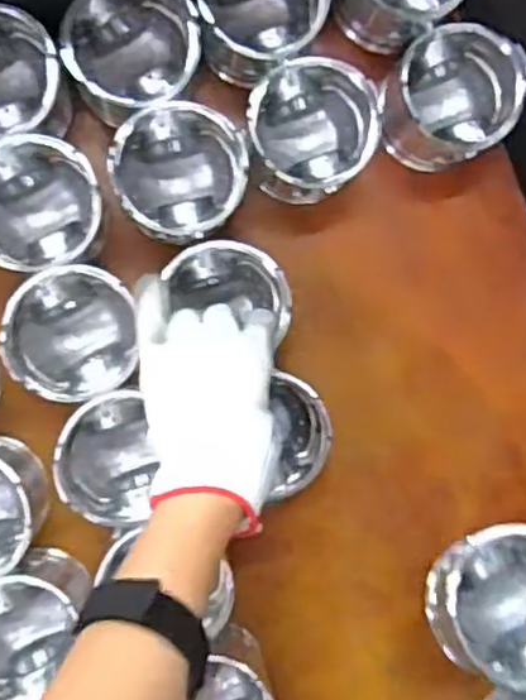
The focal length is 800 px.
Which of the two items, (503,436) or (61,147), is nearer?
(61,147)

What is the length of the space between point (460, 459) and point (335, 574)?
0.14 metres

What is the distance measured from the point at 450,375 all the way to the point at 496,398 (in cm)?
4.0

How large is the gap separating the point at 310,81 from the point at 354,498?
324 millimetres

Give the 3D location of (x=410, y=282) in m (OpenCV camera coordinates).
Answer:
(0.118, -0.054, 0.634)

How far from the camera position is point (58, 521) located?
615 mm

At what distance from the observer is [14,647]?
0.58 metres

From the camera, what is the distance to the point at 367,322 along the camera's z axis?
639 mm

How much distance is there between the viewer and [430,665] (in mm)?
634

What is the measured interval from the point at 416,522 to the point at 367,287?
192 millimetres

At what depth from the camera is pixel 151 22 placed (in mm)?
574

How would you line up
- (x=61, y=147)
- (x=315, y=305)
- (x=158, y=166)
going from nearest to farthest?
(x=61, y=147)
(x=158, y=166)
(x=315, y=305)

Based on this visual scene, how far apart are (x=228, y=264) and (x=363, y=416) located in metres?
0.18

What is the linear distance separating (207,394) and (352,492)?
0.21 m

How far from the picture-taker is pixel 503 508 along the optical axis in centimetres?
63.6

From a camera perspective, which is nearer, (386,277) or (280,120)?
(280,120)

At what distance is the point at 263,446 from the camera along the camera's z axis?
0.47 m

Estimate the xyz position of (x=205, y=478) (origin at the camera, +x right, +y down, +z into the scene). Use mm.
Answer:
(-33, 74, 469)

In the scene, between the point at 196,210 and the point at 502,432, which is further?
the point at 502,432

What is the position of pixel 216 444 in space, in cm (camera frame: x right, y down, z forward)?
(-2.7, 5.5, 47.5)

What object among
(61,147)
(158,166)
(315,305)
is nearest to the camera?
(61,147)

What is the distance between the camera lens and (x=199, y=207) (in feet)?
1.82

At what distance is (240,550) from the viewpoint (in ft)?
2.12
